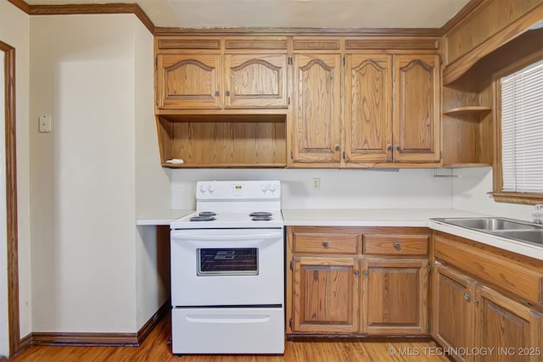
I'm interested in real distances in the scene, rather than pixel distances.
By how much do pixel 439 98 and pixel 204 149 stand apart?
1953 millimetres

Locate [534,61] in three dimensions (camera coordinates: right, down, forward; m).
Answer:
(1.58, -0.72, 1.61)

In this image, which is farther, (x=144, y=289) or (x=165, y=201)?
(x=165, y=201)

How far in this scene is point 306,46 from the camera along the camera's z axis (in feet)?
6.77

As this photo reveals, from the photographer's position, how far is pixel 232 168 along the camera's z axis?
2371mm

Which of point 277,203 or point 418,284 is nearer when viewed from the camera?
point 418,284

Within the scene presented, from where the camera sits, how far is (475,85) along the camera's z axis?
2.07 metres

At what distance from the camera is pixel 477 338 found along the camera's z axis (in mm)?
1376

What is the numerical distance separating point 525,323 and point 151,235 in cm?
220

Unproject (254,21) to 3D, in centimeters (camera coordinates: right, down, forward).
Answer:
(-13, -119, 199)

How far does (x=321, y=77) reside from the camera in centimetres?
206

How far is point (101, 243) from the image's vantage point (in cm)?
178

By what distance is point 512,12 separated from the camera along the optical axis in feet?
4.80

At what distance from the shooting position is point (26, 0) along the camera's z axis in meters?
1.73

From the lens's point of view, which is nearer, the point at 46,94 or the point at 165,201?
the point at 46,94

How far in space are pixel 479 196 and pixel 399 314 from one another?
3.62 feet

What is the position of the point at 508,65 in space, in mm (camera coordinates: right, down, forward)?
(1591, -774, 1793)

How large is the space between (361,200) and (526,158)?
3.66ft

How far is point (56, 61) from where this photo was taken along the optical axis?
1.78 m

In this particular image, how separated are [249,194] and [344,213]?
2.57ft

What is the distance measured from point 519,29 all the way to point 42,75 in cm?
287
